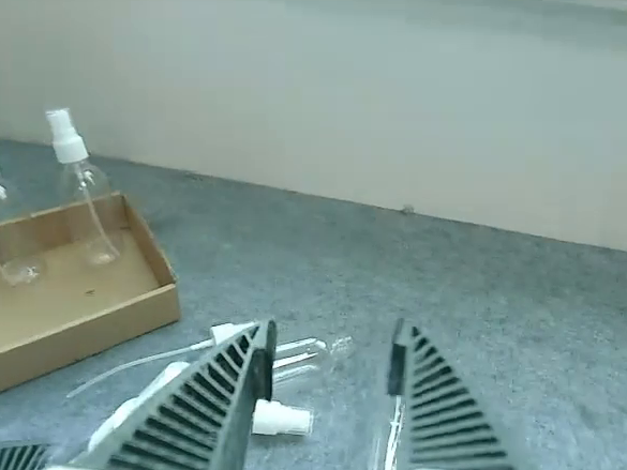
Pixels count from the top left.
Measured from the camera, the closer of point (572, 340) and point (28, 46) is point (572, 340).
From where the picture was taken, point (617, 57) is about 15.8 inches away.
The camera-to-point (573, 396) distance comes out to 14.7 inches.
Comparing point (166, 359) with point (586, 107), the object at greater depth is point (586, 107).
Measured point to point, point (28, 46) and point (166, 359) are 15.4 inches apart.
